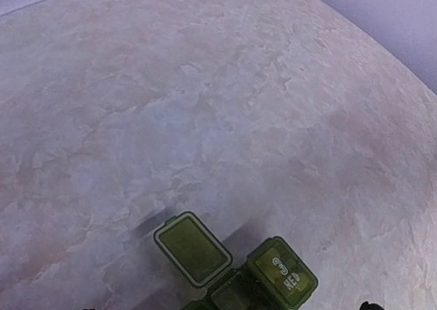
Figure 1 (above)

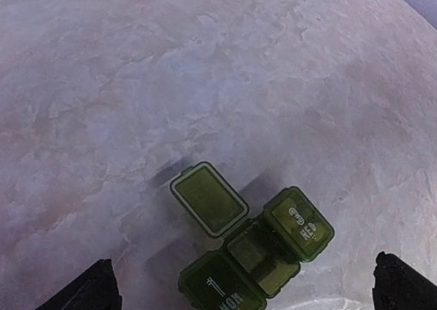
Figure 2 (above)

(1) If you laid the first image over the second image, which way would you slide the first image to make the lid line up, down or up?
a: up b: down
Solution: a: up
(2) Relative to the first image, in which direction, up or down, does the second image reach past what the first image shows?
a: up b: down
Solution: b: down
